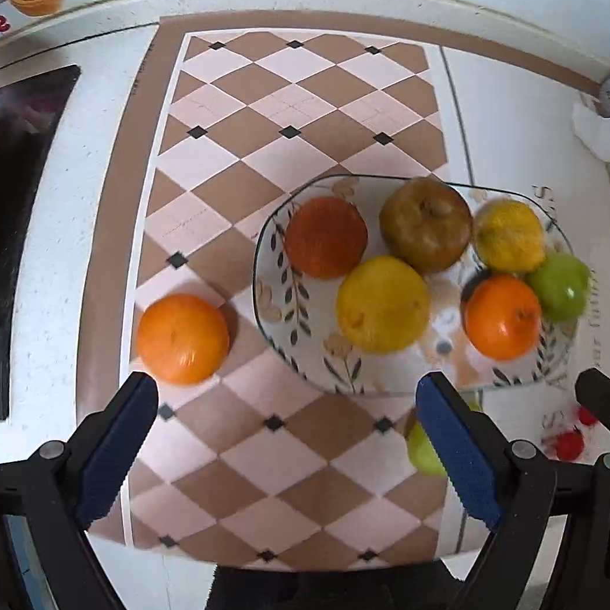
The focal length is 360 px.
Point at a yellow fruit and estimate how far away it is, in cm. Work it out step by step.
Pixel: (381, 303)
Edges: (349, 339), (416, 272)
Size in the image = √((416 − 349)² + (339 − 272)²) = 95 px
Real size ≈ 5.8 cm
Distance from the camera = focal length × real size / size in the image = 360 × 5.8 / 95 = 22.0 cm
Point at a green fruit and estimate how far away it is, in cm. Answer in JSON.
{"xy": [559, 282], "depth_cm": 20.9}
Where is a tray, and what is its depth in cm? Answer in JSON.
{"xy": [293, 306], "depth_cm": 25.6}
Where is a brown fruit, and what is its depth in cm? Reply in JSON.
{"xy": [426, 222], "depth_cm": 21.3}
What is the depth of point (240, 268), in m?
0.275
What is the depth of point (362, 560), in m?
0.224
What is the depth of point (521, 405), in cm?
24.7
